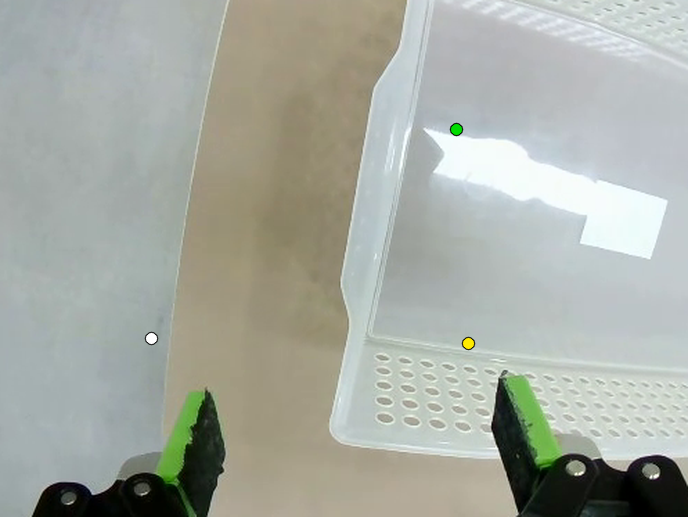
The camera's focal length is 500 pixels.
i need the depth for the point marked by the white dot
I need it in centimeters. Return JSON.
{"result_cm": 107.6}

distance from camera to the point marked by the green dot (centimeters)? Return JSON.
{"result_cm": 23.8}

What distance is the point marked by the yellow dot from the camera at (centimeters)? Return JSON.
{"result_cm": 26.9}

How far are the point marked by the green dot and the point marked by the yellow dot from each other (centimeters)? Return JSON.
{"result_cm": 11.5}

